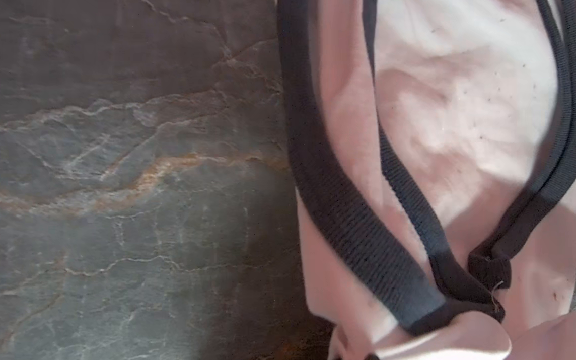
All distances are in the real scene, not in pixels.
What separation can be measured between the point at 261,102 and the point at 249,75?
0.046 ft

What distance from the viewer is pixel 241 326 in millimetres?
190

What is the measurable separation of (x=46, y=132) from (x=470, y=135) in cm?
22.4

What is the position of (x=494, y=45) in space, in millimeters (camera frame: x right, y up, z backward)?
(137, 84, -205)

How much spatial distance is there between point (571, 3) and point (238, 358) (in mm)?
309

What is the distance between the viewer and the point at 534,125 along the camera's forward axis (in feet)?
0.70

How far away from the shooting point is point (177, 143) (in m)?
0.18

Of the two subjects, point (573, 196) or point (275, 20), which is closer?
point (275, 20)

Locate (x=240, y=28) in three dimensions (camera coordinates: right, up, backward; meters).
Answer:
(-0.022, 0.073, -0.182)

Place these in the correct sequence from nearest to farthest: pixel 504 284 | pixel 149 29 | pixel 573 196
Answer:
pixel 149 29, pixel 504 284, pixel 573 196

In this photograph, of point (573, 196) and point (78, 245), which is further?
point (573, 196)

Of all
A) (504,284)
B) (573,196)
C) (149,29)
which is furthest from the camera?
(573,196)

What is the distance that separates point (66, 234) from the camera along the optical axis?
17.5 cm

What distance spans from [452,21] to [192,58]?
154mm

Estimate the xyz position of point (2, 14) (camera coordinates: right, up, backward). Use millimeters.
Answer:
(-115, 64, -167)

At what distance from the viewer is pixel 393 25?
0.19 meters

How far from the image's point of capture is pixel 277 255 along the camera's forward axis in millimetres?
191

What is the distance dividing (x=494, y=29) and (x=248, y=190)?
0.18 m

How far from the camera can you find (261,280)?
19.0 centimetres

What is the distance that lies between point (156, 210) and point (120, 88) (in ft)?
0.18

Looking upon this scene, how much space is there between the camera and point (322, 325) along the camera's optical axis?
0.20 meters

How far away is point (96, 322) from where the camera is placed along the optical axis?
17.9cm

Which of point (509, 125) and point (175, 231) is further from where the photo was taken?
point (509, 125)
